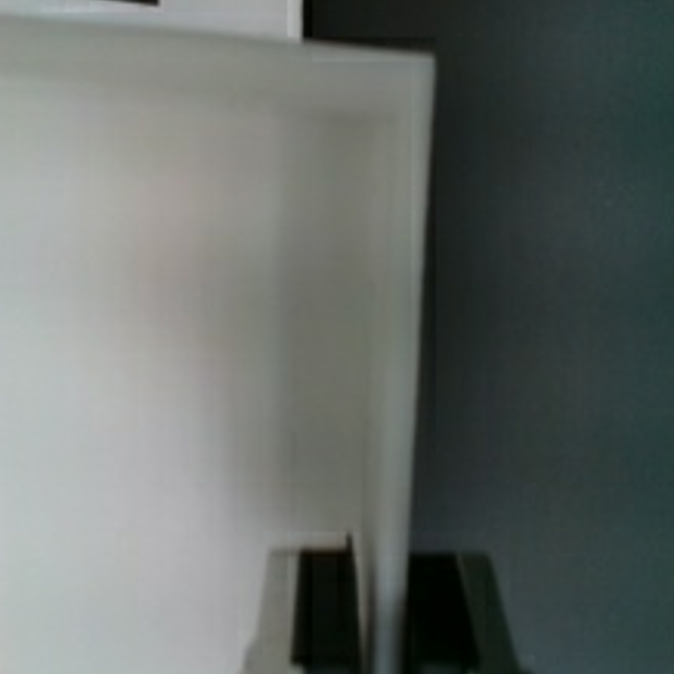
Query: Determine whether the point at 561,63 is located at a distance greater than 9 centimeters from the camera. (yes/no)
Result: yes
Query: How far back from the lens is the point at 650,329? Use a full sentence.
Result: The camera sees the point at 650,329 at a depth of 19.8 centimeters.
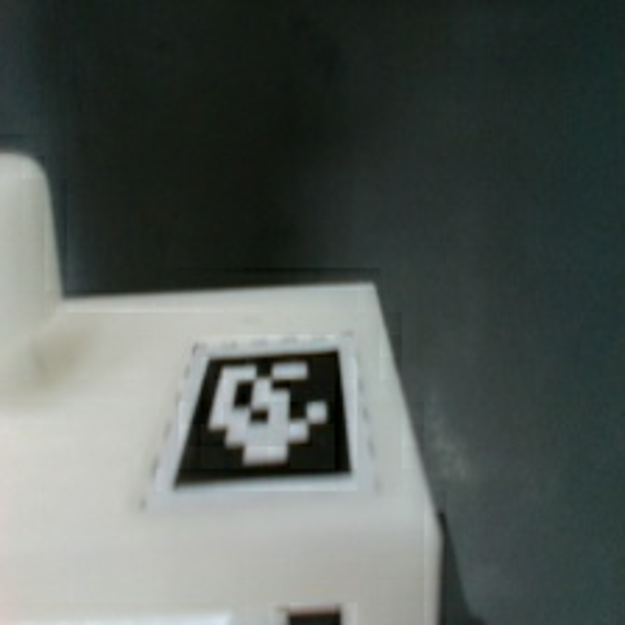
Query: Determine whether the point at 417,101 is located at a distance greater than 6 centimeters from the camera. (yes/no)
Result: yes
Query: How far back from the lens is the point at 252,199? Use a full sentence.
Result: The camera sees the point at 252,199 at a depth of 12.4 centimeters.
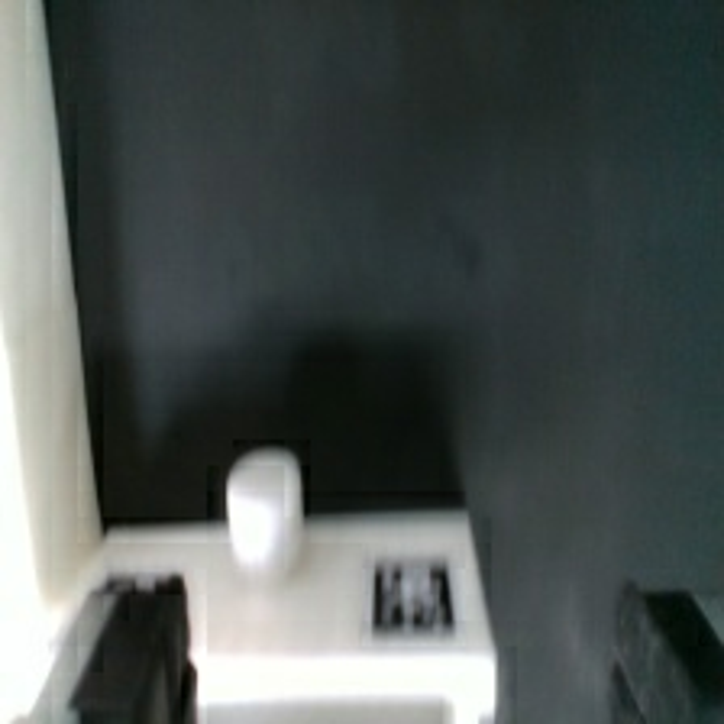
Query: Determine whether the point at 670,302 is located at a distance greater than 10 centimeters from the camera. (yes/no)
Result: yes
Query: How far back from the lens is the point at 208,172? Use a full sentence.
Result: The camera sees the point at 208,172 at a depth of 14.2 centimeters.
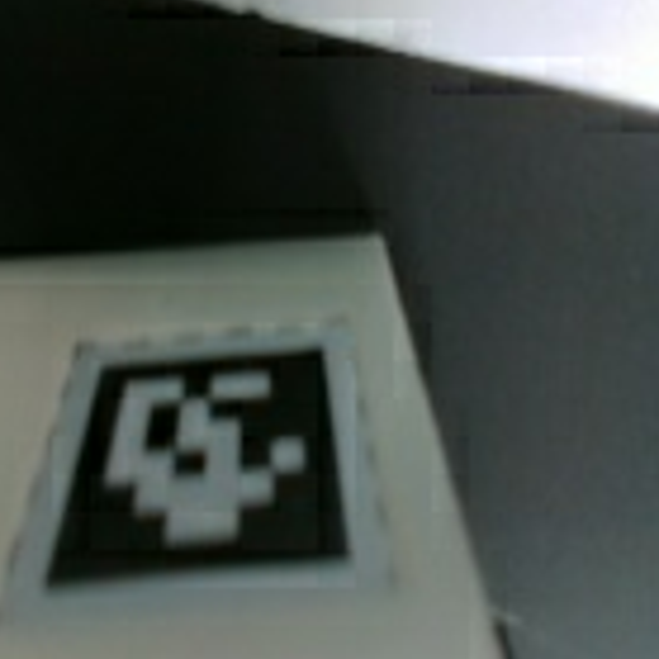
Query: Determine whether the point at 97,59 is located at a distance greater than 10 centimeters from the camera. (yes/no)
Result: no
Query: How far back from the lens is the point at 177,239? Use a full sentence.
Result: The camera sees the point at 177,239 at a depth of 8.2 centimeters.
